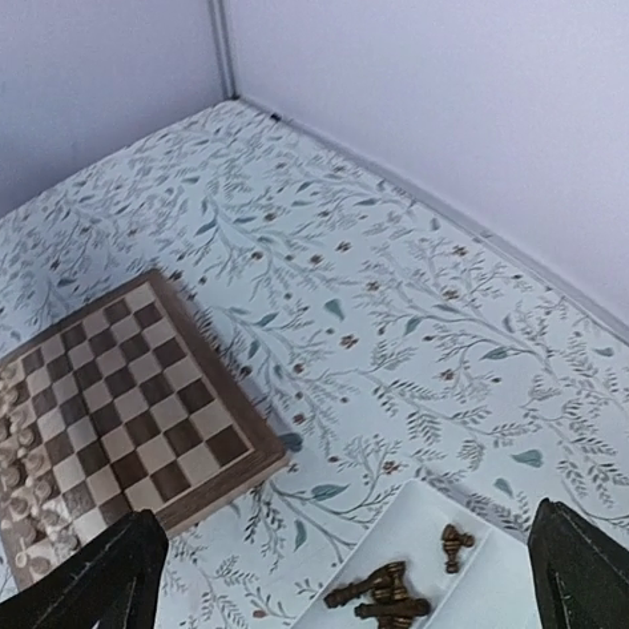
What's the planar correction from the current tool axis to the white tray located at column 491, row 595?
12.3 cm right, then 25.3 cm down
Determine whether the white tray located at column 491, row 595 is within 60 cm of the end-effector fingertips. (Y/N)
Y
